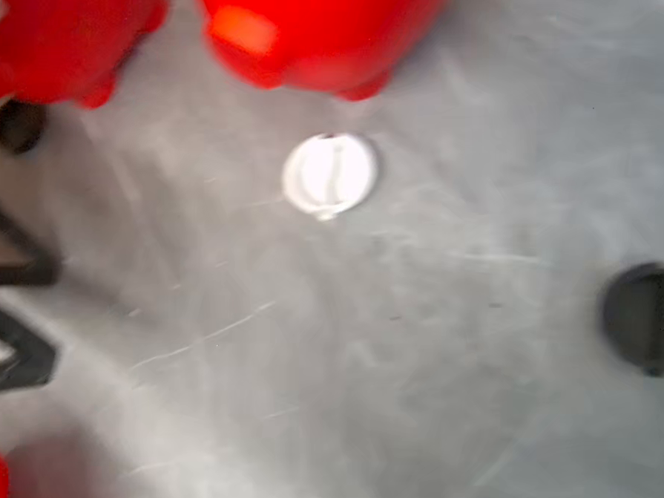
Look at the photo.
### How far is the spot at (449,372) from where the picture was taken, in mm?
Estimated at 211 mm.

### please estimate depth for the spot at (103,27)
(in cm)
Its depth is about 22.2 cm.

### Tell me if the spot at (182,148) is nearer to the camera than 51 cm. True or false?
true

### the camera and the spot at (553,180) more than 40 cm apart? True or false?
false

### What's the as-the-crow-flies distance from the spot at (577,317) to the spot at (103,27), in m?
Around 0.223 m.

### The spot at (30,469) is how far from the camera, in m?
It's about 0.201 m away.

